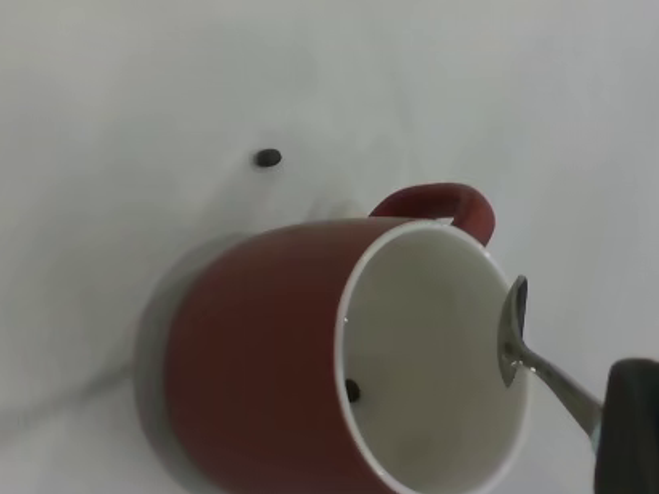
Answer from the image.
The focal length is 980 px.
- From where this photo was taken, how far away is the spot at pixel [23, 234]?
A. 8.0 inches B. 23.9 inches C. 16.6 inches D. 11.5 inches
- D
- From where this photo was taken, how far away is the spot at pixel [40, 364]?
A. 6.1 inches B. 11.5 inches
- B
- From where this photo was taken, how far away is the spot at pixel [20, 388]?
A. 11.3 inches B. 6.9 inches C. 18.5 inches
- A
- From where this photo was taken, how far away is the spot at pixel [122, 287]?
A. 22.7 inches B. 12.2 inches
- B
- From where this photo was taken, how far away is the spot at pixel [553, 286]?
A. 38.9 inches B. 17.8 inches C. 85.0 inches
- B
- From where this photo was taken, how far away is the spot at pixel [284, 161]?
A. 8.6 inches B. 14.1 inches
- B
